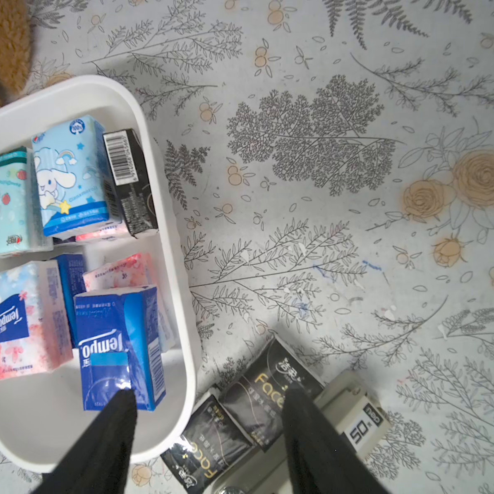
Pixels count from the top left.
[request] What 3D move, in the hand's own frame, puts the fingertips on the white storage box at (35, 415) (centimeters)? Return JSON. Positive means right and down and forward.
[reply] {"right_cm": -13.6, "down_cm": 11.9, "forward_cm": 7.5}
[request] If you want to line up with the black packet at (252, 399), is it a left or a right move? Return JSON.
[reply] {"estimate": "right"}
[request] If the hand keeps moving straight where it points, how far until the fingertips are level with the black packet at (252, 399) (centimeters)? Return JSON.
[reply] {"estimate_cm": 7.1}
